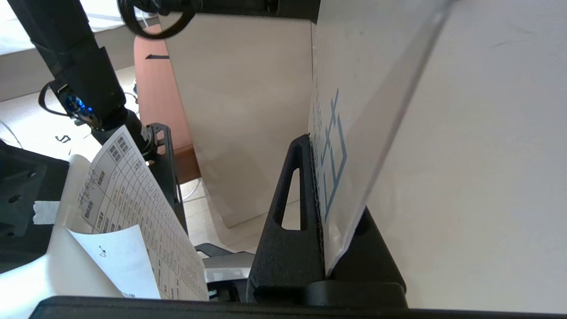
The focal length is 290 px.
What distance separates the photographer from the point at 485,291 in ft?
1.632

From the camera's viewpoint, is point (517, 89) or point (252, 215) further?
point (252, 215)

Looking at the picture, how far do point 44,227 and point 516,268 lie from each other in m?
0.570

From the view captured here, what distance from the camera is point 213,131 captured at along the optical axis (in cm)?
78.4

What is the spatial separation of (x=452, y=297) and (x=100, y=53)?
0.800 metres

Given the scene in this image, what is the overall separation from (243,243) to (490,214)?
820 millimetres

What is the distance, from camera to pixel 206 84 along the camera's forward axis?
686mm

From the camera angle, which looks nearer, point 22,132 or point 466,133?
point 466,133

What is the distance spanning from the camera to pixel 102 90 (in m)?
0.438

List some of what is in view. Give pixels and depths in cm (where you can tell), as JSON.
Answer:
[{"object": "printed paper sheet", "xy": [128, 213], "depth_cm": 30.2}, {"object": "card", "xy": [349, 132]}]

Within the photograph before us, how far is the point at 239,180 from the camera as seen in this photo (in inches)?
37.56

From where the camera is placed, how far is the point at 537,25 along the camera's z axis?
0.277m

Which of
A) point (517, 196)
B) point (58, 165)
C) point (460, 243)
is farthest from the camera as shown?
point (460, 243)

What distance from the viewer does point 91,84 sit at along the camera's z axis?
0.421m

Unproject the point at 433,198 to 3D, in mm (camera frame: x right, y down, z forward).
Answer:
(287, 66, 524)

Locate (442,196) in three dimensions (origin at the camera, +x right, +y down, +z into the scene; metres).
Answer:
(0.291, 0.059, 0.501)

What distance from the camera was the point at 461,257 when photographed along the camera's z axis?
0.519 m

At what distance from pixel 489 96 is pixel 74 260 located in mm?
460
